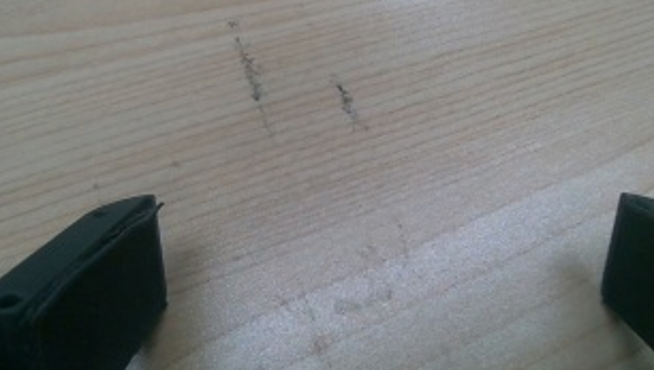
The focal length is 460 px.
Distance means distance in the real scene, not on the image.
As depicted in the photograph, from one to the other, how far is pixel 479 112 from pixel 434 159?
1.9 centimetres

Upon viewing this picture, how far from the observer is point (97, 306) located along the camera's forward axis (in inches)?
2.67

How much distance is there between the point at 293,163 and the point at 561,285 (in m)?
0.065

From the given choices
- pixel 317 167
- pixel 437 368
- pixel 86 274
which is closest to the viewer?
pixel 86 274

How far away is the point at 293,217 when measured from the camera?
0.344ft

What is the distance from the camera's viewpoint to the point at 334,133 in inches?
4.51

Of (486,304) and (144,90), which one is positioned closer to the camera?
(486,304)

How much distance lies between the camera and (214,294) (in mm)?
98

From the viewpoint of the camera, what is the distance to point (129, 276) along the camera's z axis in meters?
0.075

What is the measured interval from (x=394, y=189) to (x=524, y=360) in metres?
0.044

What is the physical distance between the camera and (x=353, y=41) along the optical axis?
0.128 meters

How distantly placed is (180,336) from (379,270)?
0.043m

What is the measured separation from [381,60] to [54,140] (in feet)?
0.283

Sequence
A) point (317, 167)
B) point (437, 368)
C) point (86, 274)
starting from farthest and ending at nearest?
point (317, 167), point (437, 368), point (86, 274)

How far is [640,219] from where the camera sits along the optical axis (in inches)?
2.83

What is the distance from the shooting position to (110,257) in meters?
0.070

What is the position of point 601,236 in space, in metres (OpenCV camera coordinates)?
(0.061, 0.011, 0.101)

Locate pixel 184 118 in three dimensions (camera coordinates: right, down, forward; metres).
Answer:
(-0.036, -0.017, 0.117)

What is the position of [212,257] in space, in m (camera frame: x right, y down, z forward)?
(-0.025, 0.016, 0.101)

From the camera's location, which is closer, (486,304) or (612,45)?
(486,304)

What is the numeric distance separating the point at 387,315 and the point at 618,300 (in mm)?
45

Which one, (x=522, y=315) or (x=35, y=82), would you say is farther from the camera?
(x=35, y=82)

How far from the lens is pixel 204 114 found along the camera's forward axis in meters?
0.118
